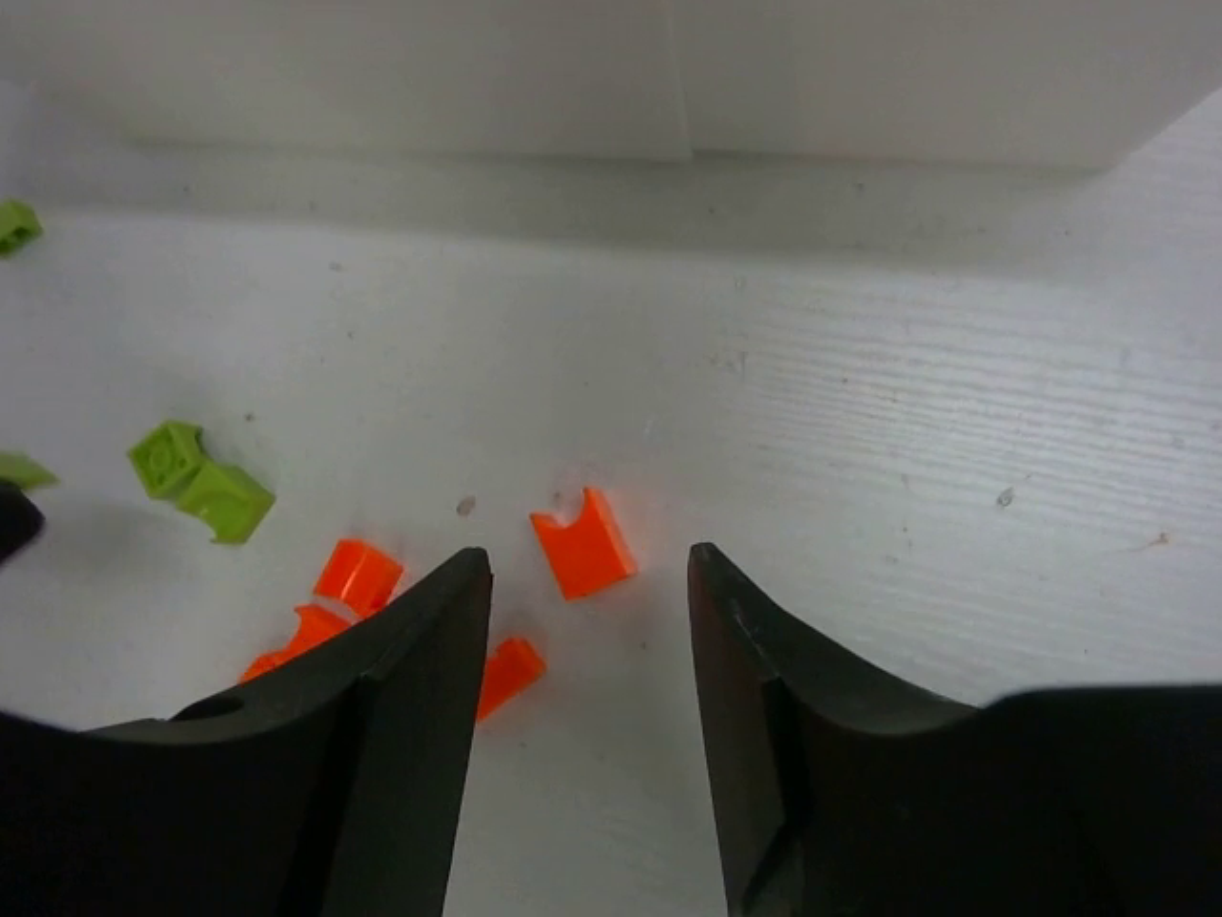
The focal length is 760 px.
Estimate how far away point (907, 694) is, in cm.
7.5
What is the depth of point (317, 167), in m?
0.214
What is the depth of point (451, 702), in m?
0.115
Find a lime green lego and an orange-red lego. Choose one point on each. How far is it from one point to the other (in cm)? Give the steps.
Lime green lego: at (167, 457), depth ≈ 20.1 cm
Orange-red lego: at (587, 553), depth ≈ 18.1 cm
Offset in the image plane ≈ 11.6 cm
Depth offset = 20.1 − 18.1 = 2.0 cm
Distance = √(offset in the image plane² + depth offset²) = √(11.6² + 2.0²) = 11.8 cm
